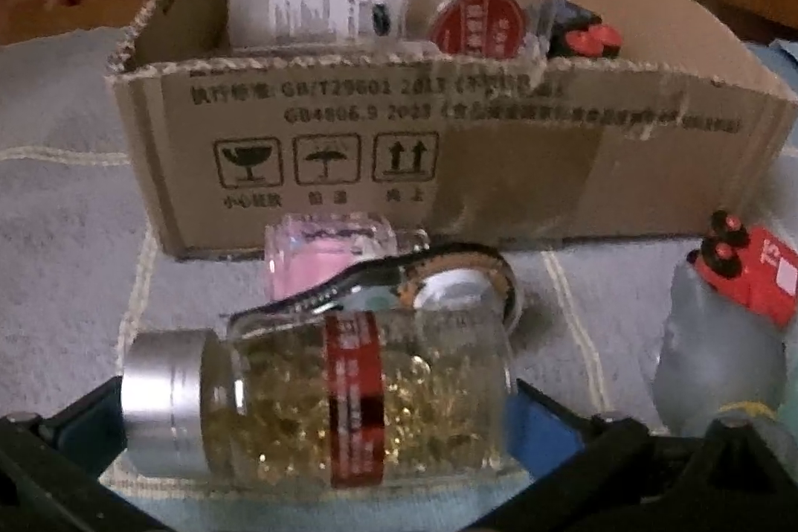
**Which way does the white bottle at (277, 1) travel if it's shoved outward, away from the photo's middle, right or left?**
Left

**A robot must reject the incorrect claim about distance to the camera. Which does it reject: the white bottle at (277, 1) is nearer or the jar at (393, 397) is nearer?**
The white bottle is nearer

